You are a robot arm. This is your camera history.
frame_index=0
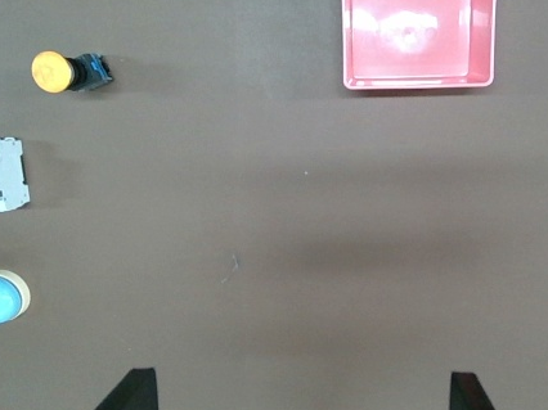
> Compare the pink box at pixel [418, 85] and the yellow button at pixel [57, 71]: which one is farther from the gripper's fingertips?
yellow button
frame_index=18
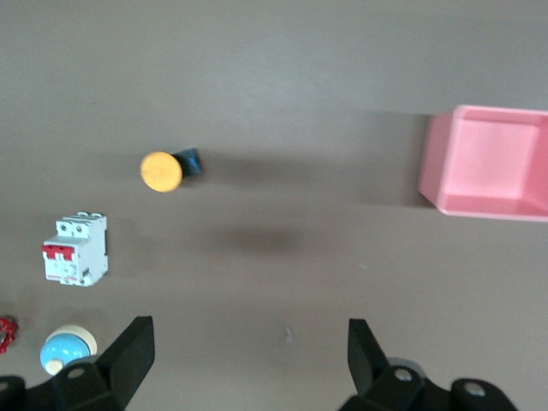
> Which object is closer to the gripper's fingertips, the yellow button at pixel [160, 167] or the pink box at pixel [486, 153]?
yellow button
